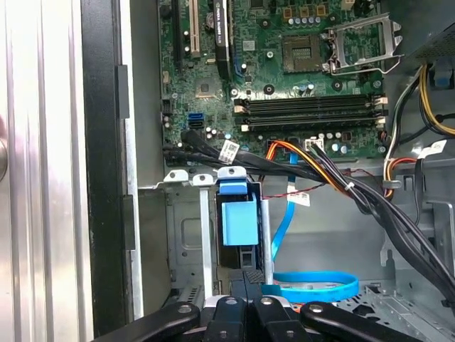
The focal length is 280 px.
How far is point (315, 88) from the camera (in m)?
0.309
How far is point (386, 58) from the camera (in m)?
0.283
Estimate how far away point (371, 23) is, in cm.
29.1
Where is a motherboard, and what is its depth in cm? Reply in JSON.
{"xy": [306, 64], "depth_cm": 30.9}
